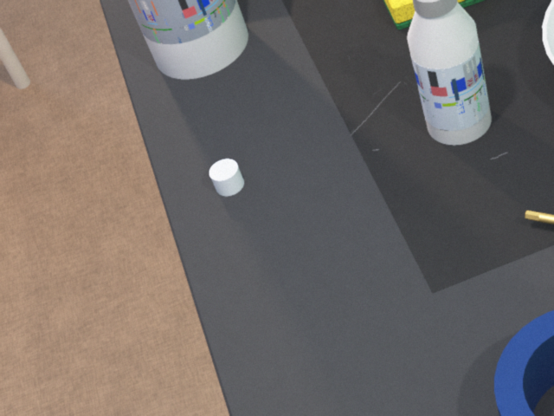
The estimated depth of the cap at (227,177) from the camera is 84 cm.
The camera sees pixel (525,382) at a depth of 62 cm.
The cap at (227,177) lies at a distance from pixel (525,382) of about 30 cm.
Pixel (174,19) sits 91 cm from the camera.
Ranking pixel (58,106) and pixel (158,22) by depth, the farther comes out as pixel (58,106).
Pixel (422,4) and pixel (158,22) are 27 cm apart.
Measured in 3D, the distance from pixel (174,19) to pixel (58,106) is 114 cm.
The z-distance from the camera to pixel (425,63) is 77 cm.
